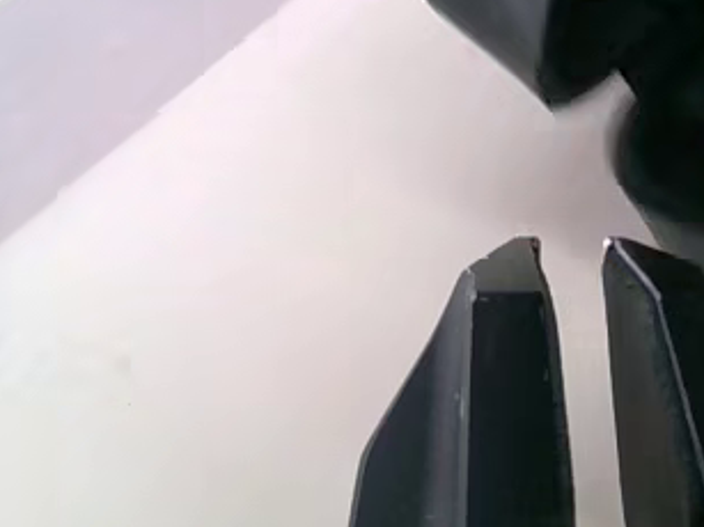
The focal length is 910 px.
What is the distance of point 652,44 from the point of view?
0.481 ft

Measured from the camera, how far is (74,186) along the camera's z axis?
0.985 feet

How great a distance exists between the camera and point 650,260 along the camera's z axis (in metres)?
0.086

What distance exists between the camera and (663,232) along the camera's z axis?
130 mm

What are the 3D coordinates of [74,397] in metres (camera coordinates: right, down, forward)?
(-0.060, 0.029, 0.209)

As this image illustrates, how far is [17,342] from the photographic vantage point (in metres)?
0.240

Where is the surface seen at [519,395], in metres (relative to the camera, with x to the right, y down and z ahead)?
(0.013, 0.010, 0.068)

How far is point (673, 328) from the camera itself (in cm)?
7.3

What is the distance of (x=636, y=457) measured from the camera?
2.97 inches

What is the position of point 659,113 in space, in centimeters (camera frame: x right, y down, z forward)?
(5.1, -2.5, 14.4)

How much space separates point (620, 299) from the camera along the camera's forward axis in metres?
0.088

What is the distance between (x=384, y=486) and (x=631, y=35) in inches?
4.13

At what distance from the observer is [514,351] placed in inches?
2.85
